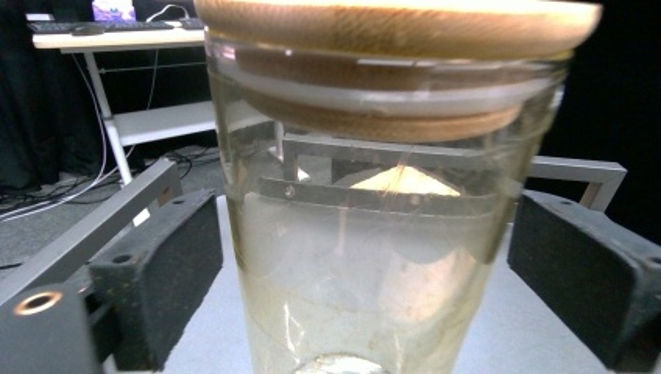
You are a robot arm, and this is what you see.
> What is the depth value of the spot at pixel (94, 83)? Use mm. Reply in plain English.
From the lens, the spot at pixel (94, 83) is about 1357 mm away.
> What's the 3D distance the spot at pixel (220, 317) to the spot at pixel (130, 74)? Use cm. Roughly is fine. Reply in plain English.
A string stretched from the spot at pixel (220, 317) to the spot at pixel (130, 74) would measure 172 cm.
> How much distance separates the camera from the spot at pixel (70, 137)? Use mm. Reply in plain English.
The depth of the spot at pixel (70, 137) is 1608 mm.
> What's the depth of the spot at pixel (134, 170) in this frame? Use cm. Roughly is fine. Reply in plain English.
The spot at pixel (134, 170) lies at roughly 178 cm from the camera.
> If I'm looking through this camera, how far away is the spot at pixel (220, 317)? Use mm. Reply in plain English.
The z-distance from the camera to the spot at pixel (220, 317) is 186 mm.
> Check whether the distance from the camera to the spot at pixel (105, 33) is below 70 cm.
No
